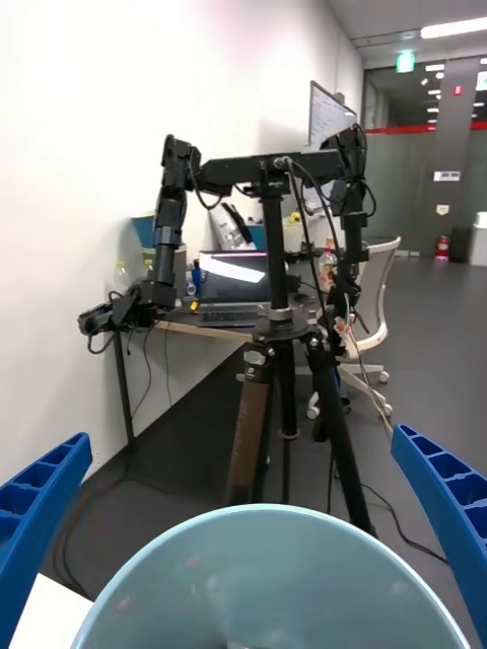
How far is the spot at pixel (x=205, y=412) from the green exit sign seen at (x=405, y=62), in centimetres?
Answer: My estimate is 560.4 centimetres.
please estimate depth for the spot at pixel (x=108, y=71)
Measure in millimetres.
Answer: Maybe 1504 millimetres.
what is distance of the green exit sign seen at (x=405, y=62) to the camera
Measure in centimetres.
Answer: That's 528.0 centimetres.
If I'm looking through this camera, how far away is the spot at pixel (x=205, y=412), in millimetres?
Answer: 2229 millimetres.
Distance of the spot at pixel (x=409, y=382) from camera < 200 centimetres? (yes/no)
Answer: no
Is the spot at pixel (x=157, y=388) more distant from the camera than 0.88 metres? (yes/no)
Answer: yes
